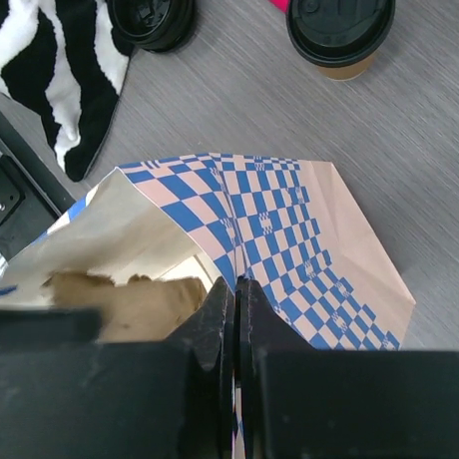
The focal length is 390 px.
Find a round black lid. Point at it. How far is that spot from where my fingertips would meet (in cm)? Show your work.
Where the fingertips would meet: at (240, 286), depth ~ 14.9 cm
Round black lid: at (333, 32), depth ~ 31.1 cm
Ahead = object depth - fingertip depth = 31.1 - 14.9 = 16.2 cm
Right of the fingertips ~ 7.2 cm
Down from the fingertips ~ -18.4 cm
Total distance = sqrt(ahead**2 + right**2 + down**2) = sqrt(16.2**2 + 7.2**2 + (-18.4)**2) = 25.6 cm
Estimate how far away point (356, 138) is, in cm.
41.2
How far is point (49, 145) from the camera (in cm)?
49.6
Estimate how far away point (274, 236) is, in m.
0.20
